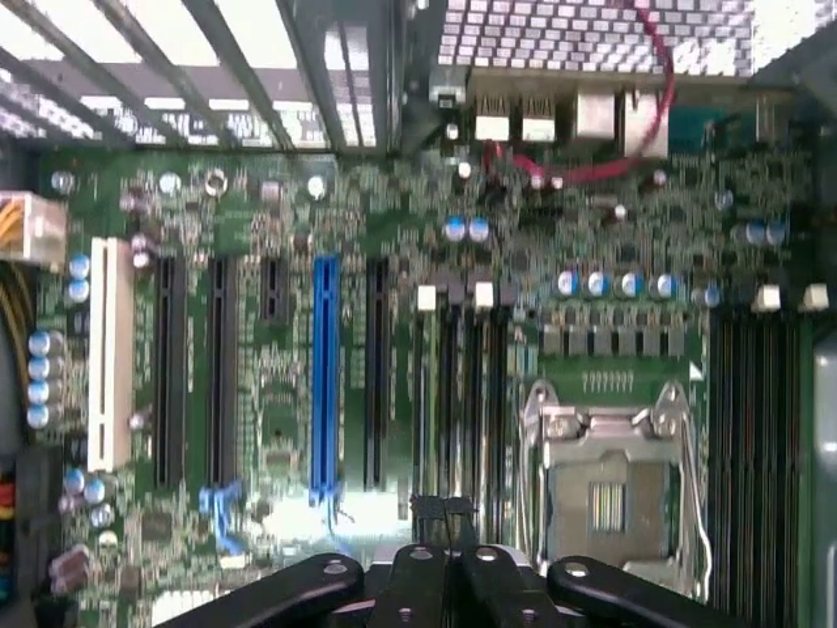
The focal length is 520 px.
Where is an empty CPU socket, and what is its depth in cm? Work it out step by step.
Pixel: (608, 492)
Endpoints: (524, 481), (693, 483)
Apparent span = √((693 − 524)² + (483 − 481)²) = 169 px
Physical span ≈ 7.2 cm
Depth = focal length × physical span ÷ apparent span = 520 × 7.2 ÷ 169 = 22.2 cm
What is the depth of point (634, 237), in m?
0.216
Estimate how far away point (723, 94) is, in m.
0.190
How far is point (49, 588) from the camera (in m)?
0.193
